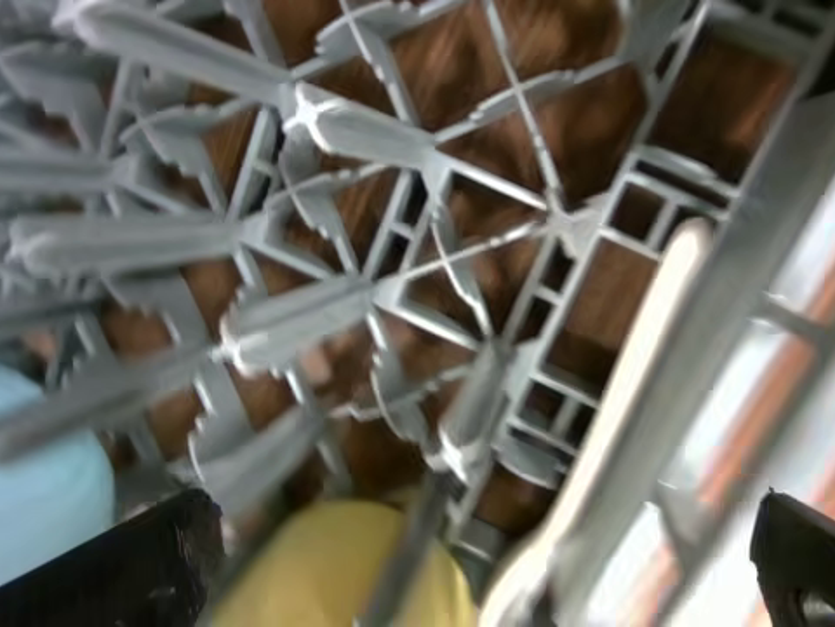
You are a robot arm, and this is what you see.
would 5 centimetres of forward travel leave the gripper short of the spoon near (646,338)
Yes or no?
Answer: Yes
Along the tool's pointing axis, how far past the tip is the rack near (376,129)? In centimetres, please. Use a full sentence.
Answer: Along the tool axis, the rack near (376,129) sits beyond the tool tip by 6.3 centimetres.
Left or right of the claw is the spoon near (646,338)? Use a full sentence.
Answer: To grasp the spoon near (646,338), the jaws have to slide right.
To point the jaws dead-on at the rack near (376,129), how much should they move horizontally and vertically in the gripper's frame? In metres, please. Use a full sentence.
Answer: The in-plane displacement from the gripper axis to the rack near (376,129) amounts to 0.025 metres to the left and 0.055 metres up.
